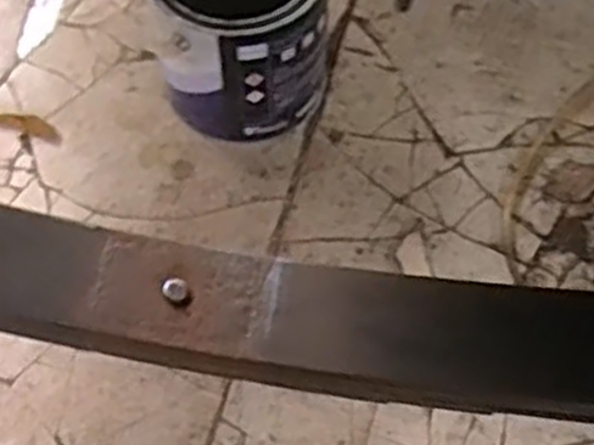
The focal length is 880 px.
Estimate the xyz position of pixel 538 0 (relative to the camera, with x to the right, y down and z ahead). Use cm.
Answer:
(22.3, -20.3, 84.9)

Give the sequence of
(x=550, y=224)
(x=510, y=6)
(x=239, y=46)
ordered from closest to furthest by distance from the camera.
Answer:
(x=239, y=46) → (x=550, y=224) → (x=510, y=6)

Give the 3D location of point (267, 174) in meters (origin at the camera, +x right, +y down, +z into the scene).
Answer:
(-0.026, -0.041, 0.785)

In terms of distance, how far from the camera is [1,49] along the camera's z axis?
0.840 meters

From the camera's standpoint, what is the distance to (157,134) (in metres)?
0.800

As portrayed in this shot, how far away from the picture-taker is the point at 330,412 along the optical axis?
2.286 feet

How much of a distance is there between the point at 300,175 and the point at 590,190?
251mm

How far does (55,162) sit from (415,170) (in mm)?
318

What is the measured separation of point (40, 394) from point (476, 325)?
0.389m

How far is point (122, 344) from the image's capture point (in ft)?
1.545

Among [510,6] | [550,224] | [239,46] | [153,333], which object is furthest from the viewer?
[510,6]

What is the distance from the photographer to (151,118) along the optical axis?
804mm

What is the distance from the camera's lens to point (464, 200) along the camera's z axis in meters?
0.776

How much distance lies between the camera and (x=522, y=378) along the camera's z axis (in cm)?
46.4

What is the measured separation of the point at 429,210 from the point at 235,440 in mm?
258

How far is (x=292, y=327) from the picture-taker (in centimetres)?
47.2

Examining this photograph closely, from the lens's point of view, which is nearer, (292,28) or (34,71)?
(292,28)

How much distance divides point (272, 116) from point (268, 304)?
313 millimetres

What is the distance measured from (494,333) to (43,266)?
0.245 metres

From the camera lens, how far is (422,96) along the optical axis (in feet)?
2.674

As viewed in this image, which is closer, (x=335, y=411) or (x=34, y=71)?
(x=335, y=411)

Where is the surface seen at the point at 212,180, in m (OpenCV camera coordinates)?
(-0.074, -0.036, 0.781)
